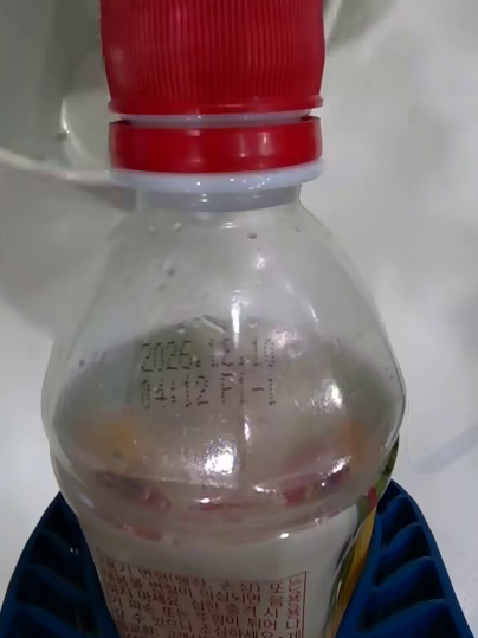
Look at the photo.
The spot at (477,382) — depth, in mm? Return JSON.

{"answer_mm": 447}

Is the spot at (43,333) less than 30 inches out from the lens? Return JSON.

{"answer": true}

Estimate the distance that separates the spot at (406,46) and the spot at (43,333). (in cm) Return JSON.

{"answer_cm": 41.5}

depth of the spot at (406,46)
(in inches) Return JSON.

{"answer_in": 16.8}

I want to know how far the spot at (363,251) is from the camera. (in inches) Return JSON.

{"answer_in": 17.0}

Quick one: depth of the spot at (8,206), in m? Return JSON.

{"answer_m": 0.384}

